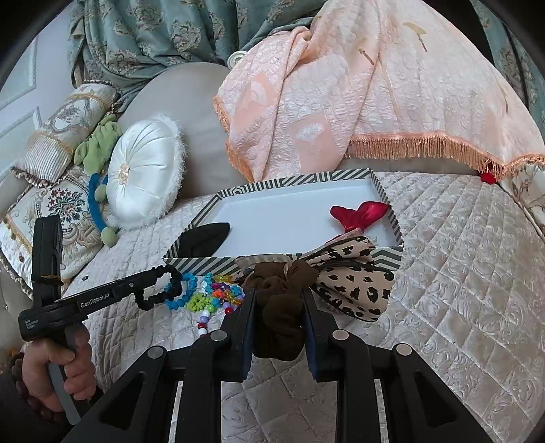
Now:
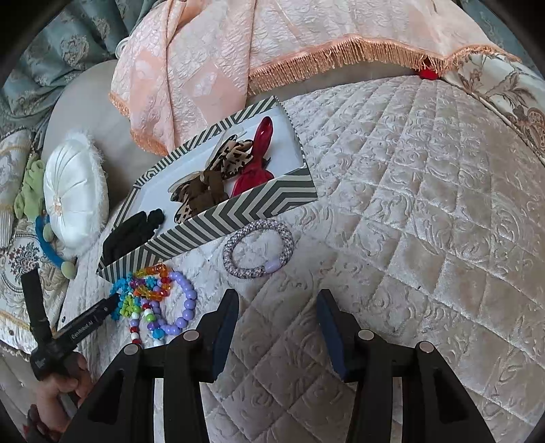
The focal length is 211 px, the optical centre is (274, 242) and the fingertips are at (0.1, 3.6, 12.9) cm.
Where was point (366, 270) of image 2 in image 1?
[424, 325]
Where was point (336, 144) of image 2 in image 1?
[414, 230]
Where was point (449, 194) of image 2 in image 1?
[483, 287]
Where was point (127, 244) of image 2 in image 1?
[207, 246]
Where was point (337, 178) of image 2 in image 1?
[412, 258]
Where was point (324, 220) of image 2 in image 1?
[401, 286]
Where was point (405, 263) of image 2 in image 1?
[448, 326]
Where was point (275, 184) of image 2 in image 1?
[379, 251]
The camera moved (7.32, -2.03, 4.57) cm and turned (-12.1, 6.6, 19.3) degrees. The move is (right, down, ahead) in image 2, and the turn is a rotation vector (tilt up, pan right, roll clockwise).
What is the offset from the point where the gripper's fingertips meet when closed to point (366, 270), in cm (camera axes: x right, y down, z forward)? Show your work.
Match in image 1: (424, 325)
Lens distortion: too large to triangulate
Depth by eye ≈ 12.1 cm
Right of the camera ≈ 5.7 cm
Down from the camera ≈ 1.7 cm
Offset = (right, down, depth) - fingertips = (5.7, 1.7, 12.1) - (0.1, 3.6, 12.9) = (5.6, -1.9, -0.8) cm
Between the fingers? no
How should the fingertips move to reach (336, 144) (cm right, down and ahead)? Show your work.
Match in image 1: (414, 230)
Lens distortion: too large to triangulate
Depth by eye ≈ 20.3 cm
Right of the camera ≈ 6.7 cm
Down from the camera ≈ -10.6 cm
Offset = (right, down, depth) - fingertips = (6.7, -10.6, 20.3) - (0.1, 3.6, 12.9) = (6.6, -14.2, 7.4) cm
Between the fingers? no
